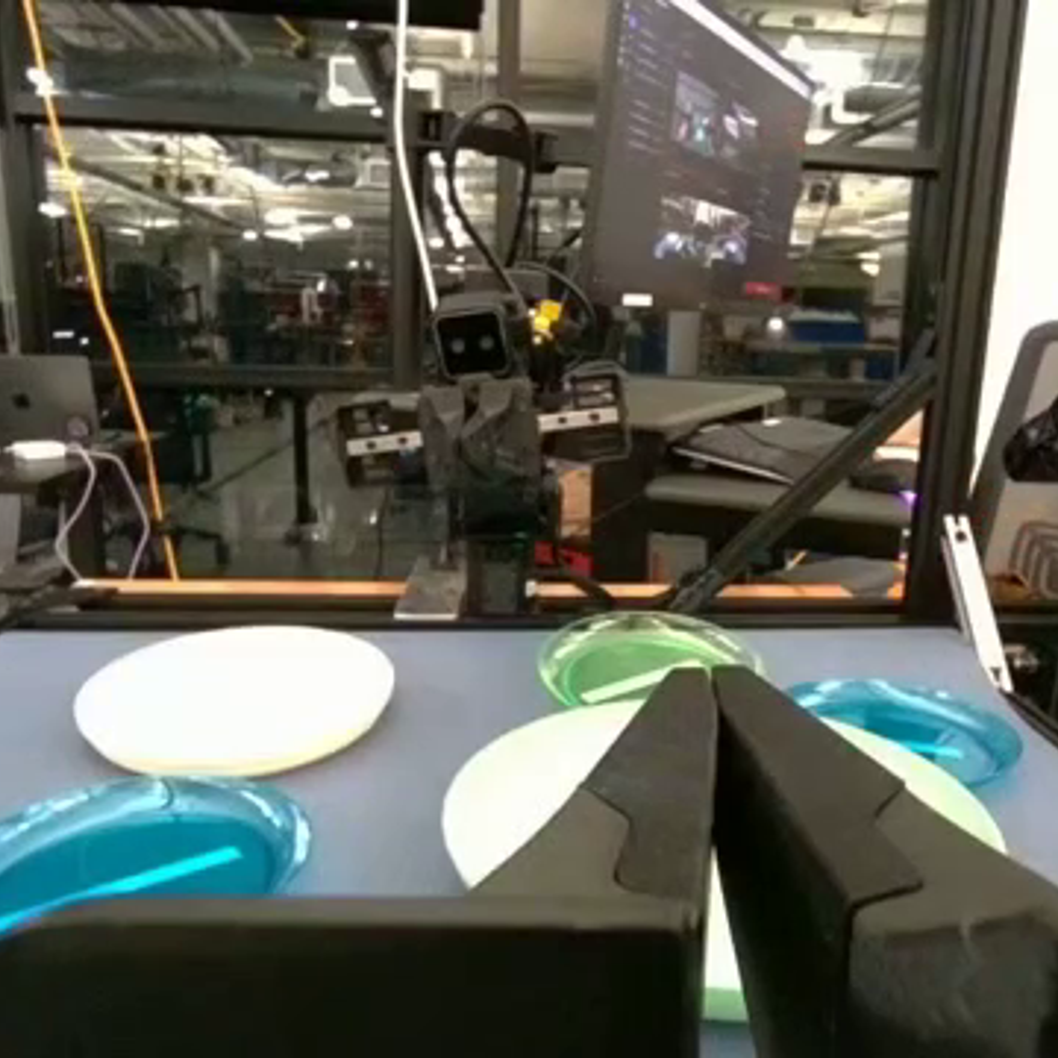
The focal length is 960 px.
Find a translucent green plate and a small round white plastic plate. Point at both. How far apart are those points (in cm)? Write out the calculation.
Translucent green plate: at (609, 656), depth ≈ 69.1 cm
Small round white plastic plate: at (236, 703), depth ≈ 60.1 cm
Gap across the image ≈ 23.7 cm
Depth gap = 69.1 − 60.1 = 9.0 cm
Straight-line distance = √(gap across the image² + depth gap²) = √(23.7² + 9.0²) = 25.4 cm
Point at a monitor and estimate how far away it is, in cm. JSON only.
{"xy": [706, 98], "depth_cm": 123.0}
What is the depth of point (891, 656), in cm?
74.8
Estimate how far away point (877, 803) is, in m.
0.07
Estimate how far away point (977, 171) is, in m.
0.72
